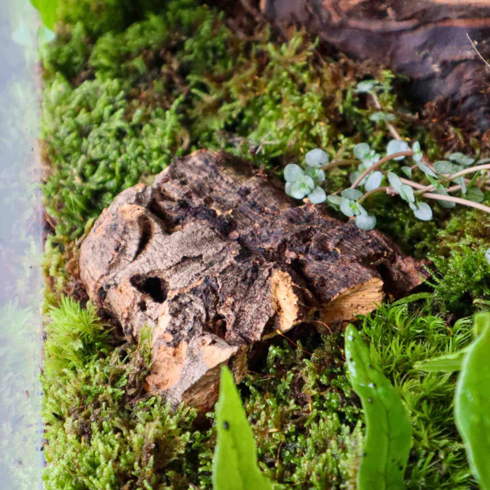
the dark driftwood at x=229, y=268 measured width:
8 centimeters
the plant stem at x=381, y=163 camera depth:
22 centimeters
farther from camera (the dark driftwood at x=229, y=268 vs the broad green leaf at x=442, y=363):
the dark driftwood
